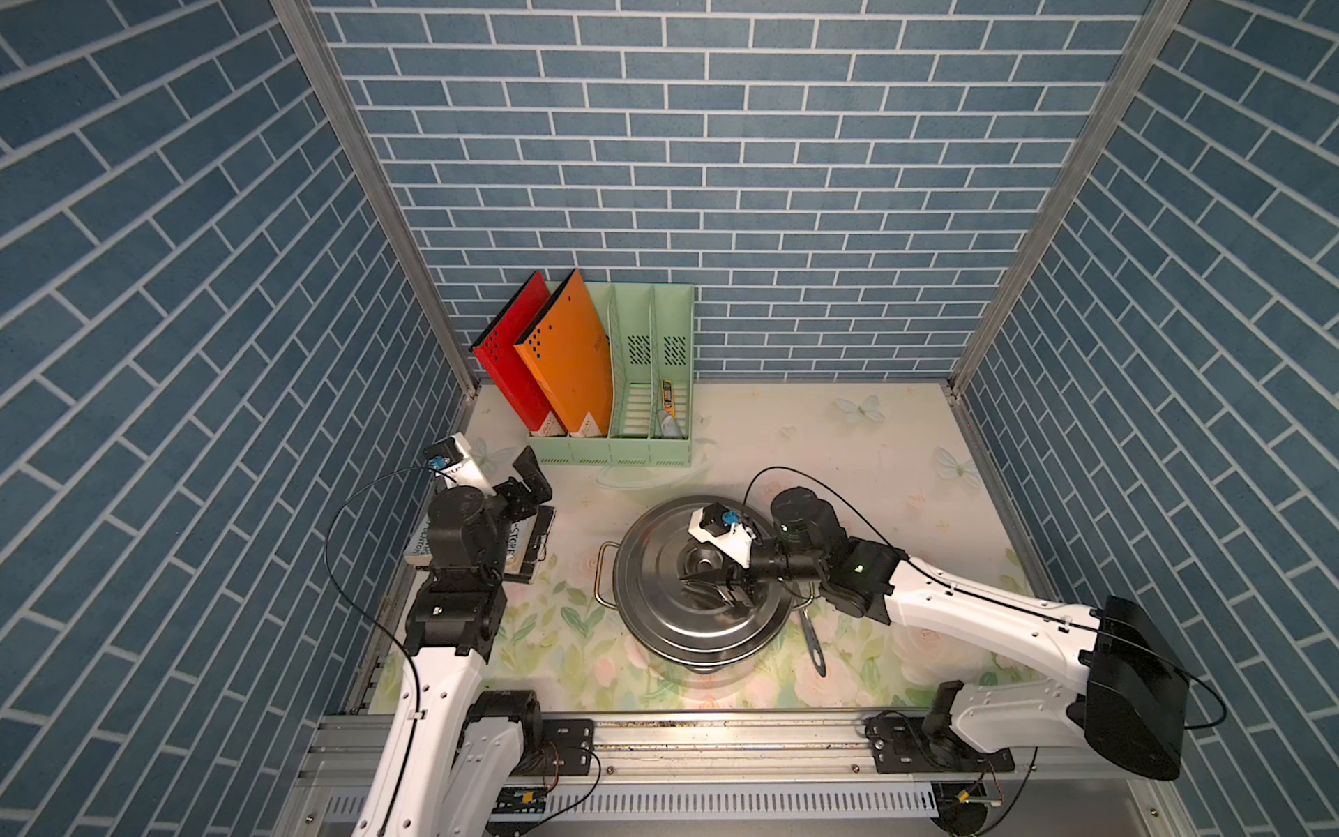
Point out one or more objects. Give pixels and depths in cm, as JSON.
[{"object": "green file organizer rack", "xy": [652, 397], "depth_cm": 116.3}, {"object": "small booklet in rack", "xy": [670, 427], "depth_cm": 111.9}, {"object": "red folder", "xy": [496, 351], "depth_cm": 88.7}, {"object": "orange folder", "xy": [563, 351], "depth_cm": 91.7}]
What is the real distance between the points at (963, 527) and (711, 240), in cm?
73.6
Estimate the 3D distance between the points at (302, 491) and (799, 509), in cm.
69.6
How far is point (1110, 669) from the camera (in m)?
0.417
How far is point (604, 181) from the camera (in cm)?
89.9
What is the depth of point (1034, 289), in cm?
101.0
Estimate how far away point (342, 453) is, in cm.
80.9
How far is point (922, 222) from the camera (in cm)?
96.3
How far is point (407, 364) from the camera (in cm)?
100.2
